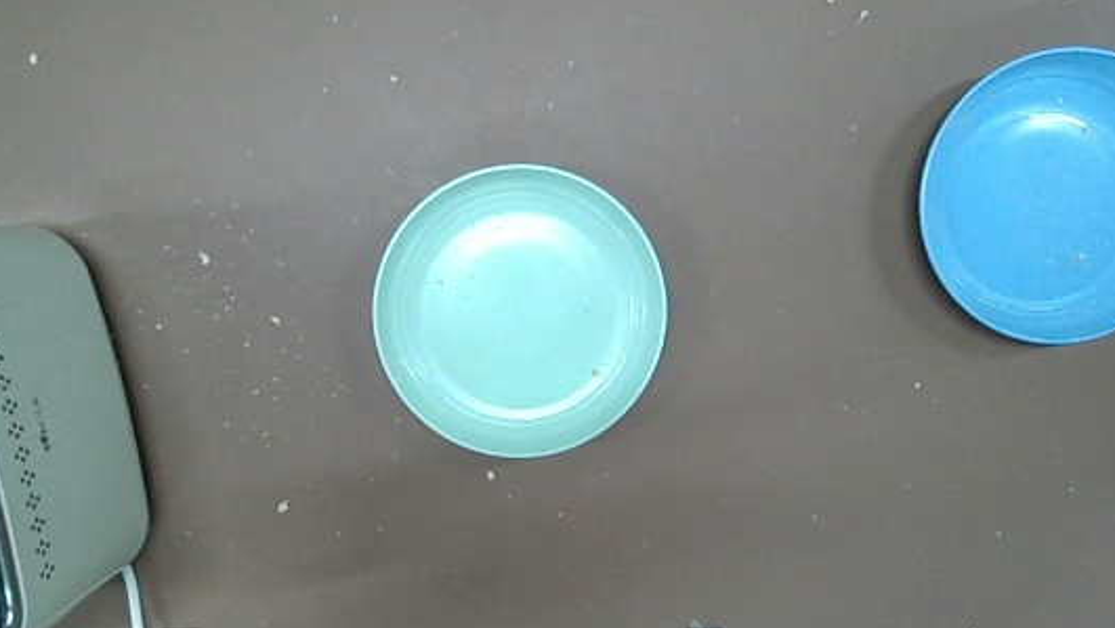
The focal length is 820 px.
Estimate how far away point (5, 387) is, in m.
0.430
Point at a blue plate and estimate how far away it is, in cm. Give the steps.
Location: (1044, 166)
Edge pixels: (1041, 51), (1041, 343)
Span in pixels = 343 − 51 = 292 px
Real span ≈ 19.7 cm
Distance from the camera = focal length × real span ÷ span in pixels = 820 × 19.7 ÷ 292 = 55.3 cm
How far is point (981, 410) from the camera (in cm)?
58.4
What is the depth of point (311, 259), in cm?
57.1
